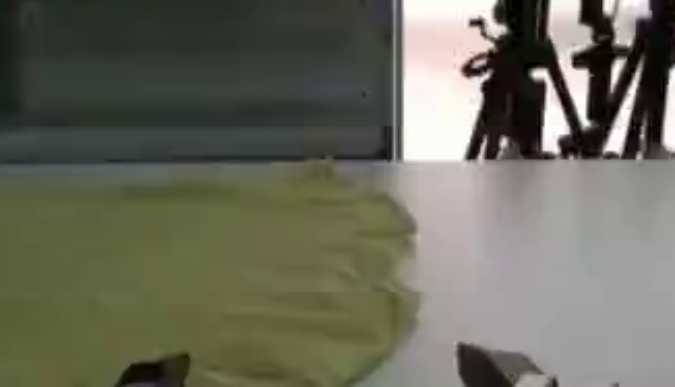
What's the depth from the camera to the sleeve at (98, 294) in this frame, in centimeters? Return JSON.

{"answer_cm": 39.9}

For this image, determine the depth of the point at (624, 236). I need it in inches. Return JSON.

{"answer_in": 16.9}

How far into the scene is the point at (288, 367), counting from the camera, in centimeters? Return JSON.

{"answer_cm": 31.5}

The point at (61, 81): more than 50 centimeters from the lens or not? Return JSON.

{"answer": true}

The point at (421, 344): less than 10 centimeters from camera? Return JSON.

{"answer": false}

